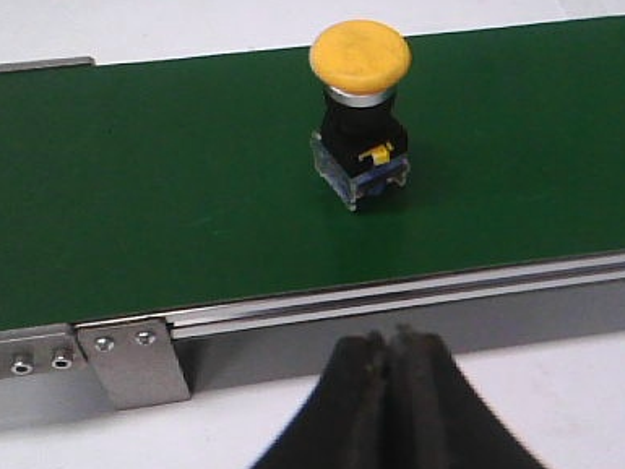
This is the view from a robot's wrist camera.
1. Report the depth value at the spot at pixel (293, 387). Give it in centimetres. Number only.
37.3
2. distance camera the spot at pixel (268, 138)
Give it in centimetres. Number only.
37.1
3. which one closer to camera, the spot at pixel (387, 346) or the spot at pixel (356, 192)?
spot at pixel (387, 346)
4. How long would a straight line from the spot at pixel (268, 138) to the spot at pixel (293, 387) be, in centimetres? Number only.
11.6
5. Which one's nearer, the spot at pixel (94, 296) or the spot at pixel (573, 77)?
spot at pixel (94, 296)
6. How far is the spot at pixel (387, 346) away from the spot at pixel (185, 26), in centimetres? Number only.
44.9
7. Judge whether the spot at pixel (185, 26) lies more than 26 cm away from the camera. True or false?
True
